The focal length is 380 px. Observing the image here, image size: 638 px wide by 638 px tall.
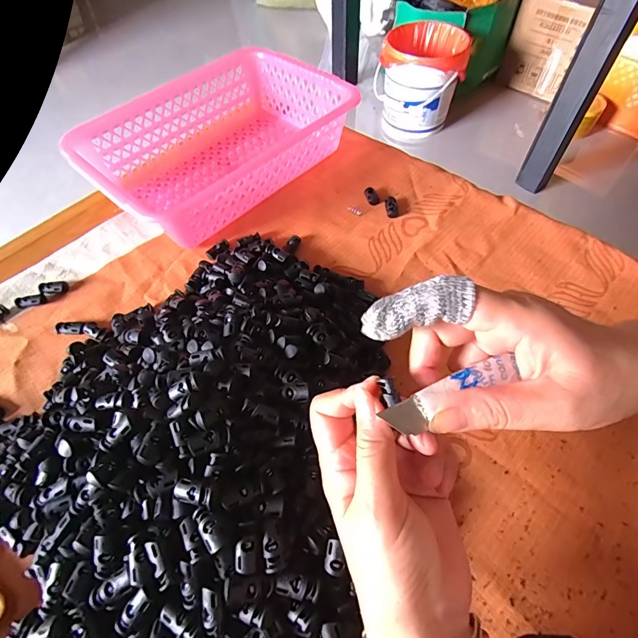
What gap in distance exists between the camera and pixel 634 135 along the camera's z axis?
4.279 ft

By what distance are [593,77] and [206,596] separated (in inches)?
50.95

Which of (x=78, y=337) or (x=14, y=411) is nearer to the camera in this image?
(x=14, y=411)

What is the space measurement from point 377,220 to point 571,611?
0.38 meters

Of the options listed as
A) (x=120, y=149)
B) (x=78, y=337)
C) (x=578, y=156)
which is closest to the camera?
(x=78, y=337)

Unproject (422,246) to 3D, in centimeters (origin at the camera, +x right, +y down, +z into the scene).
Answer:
(11.3, -8.0, 41.6)

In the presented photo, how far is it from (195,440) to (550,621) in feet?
0.83

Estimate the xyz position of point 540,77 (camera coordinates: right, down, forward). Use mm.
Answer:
(820, -893, 1405)

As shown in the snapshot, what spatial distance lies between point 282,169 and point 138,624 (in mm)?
424

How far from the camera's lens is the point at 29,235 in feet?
1.50

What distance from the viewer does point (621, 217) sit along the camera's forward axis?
4.763ft

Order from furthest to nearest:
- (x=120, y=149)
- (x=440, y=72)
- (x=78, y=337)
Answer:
(x=440, y=72), (x=120, y=149), (x=78, y=337)

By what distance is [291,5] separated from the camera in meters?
1.94

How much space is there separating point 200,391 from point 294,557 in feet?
0.39

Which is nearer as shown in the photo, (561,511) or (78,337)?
(561,511)

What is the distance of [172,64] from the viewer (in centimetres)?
203.3

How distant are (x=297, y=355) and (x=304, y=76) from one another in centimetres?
40.2

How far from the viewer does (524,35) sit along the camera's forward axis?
138.4 cm

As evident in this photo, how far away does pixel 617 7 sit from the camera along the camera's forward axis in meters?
0.81

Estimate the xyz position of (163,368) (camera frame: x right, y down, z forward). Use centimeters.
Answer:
(-11.8, 3.7, 28.9)

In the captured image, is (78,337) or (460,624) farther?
(78,337)

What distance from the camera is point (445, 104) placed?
1261 millimetres

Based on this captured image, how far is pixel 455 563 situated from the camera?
0.626 feet
